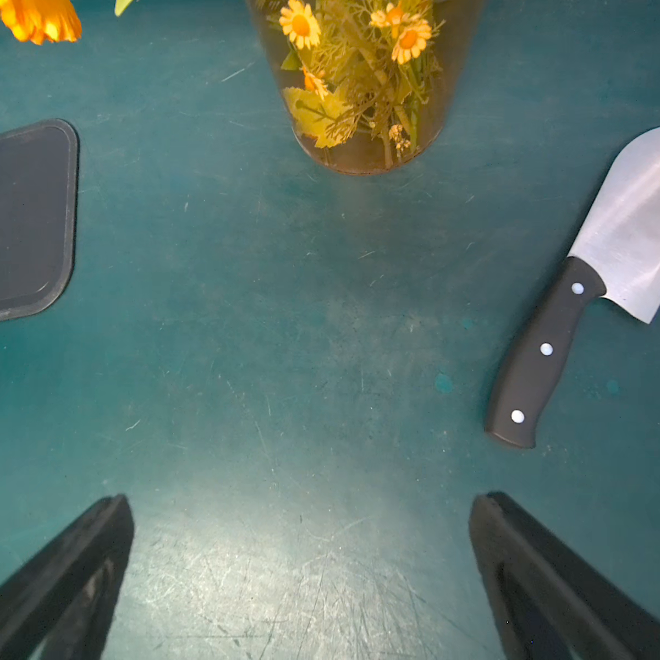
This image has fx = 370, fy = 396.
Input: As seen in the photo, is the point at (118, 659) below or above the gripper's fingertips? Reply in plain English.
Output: The point at (118, 659) appears below the gripper's fingertips in the photo.
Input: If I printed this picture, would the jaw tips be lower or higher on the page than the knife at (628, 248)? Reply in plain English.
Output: In the picture, the jaw tips appear lower than the knife at (628, 248).
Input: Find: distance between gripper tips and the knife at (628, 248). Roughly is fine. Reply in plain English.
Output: Around 0.31 m to the knife.
